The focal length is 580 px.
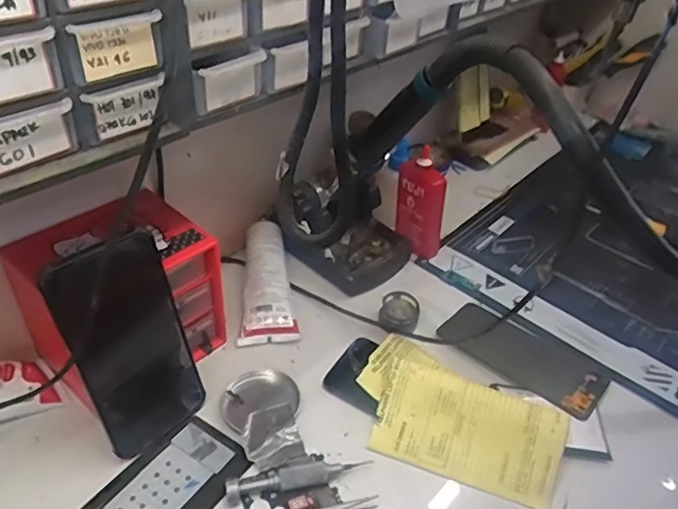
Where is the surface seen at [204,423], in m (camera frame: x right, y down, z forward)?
(-0.107, 0.136, 0.472)

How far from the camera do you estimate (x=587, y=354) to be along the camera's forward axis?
548 millimetres

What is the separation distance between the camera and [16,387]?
1.529 feet

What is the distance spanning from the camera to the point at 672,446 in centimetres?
47.0

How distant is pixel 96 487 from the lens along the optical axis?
42.6 cm

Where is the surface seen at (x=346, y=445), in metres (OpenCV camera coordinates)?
(0.007, 0.153, 0.462)

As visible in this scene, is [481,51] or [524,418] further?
[524,418]

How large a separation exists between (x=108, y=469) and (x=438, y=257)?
15.21 inches

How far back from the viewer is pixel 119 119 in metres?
0.333

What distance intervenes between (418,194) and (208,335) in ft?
0.849

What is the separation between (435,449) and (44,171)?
33.5 cm

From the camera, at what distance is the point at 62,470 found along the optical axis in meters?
0.439

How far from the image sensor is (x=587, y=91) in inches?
38.87

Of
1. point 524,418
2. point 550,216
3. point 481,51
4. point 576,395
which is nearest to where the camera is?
point 481,51

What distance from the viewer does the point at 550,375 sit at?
1.694 ft

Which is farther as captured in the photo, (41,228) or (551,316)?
(551,316)

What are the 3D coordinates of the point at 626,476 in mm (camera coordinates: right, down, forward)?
(229, 177, 447)

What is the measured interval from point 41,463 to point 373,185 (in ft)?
1.280

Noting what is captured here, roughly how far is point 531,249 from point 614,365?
0.574ft

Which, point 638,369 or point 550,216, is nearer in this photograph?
point 638,369

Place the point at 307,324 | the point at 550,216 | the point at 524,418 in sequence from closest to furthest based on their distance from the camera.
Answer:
the point at 524,418 < the point at 307,324 < the point at 550,216

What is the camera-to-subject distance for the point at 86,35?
0.972 feet

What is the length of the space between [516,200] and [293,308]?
13.97 inches
